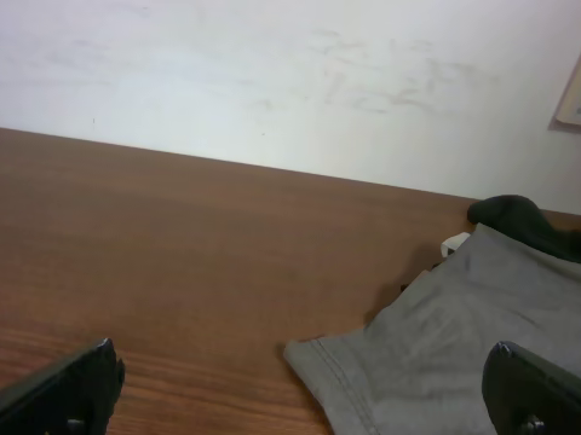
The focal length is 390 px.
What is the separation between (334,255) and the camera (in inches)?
17.37

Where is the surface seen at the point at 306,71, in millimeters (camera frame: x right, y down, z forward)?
(24, -211, 566)

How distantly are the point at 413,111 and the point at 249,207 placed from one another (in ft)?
0.931

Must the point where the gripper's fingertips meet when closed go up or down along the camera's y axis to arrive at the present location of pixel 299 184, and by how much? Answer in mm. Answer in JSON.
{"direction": "up", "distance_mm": 85}

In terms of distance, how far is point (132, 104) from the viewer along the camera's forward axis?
1.989 ft

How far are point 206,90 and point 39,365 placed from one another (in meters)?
0.430

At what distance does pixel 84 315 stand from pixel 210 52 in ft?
1.318

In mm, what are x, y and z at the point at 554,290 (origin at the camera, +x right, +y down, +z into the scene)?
(233, 65, 337)

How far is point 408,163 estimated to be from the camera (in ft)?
2.023

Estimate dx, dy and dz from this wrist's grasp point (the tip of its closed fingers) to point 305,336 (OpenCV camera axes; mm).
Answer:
(11, 66, 236)

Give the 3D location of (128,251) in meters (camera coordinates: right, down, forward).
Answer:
(-0.164, 0.035, 0.403)

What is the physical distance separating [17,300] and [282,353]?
0.734 ft

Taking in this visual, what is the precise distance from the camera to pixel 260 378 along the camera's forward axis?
289mm

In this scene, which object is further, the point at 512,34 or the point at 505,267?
the point at 512,34

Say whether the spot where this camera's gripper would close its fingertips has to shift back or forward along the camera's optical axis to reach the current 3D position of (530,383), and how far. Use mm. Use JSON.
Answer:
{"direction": "back", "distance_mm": 20}

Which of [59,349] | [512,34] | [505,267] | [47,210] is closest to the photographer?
[59,349]

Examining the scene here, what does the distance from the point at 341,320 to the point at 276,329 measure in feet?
0.200

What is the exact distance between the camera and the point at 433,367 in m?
0.288

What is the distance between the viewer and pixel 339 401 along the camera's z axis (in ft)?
0.851

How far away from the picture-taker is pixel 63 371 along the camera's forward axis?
7.5 centimetres

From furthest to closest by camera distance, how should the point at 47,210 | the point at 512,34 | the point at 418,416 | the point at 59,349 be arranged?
the point at 512,34 → the point at 47,210 → the point at 59,349 → the point at 418,416

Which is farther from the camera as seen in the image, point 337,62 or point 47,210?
point 337,62

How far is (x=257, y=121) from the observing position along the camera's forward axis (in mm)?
604

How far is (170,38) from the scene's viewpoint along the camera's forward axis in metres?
0.558

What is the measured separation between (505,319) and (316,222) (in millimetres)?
247

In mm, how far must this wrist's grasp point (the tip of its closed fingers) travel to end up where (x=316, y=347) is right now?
213

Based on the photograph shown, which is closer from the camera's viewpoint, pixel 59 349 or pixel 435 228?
pixel 59 349
